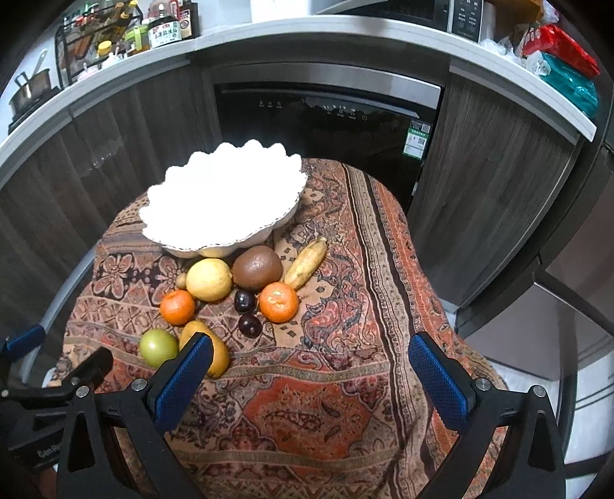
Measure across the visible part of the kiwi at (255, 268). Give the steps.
Real span: about 6.3 cm
Endpoints: (233, 280), (278, 257)
Span in pixels = sqrt((278 - 233)^2 + (280 - 257)^2) = 51 px
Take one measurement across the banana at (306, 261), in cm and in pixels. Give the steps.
Real span: about 3.0 cm
Endpoints: (297, 255), (316, 268)
Span in pixels = sqrt((316 - 297)^2 + (268 - 255)^2) = 23 px
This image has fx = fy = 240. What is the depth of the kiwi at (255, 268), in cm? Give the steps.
Distance from the camera = focal length * real span / span in pixels = 240 * 6.3 / 51 = 29.6 cm
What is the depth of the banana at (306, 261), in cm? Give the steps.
Distance from the camera = focal length * real span / span in pixels = 240 * 3.0 / 23 = 31.3 cm
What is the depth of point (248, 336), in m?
0.26
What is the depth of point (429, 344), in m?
0.09
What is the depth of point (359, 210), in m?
0.40
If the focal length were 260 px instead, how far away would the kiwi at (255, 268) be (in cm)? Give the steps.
Distance from the camera = focal length * real span / span in pixels = 260 * 6.3 / 51 = 32.1 cm
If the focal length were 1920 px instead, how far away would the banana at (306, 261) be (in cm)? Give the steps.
Distance from the camera = focal length * real span / span in pixels = 1920 * 3.0 / 23 = 250.4 cm
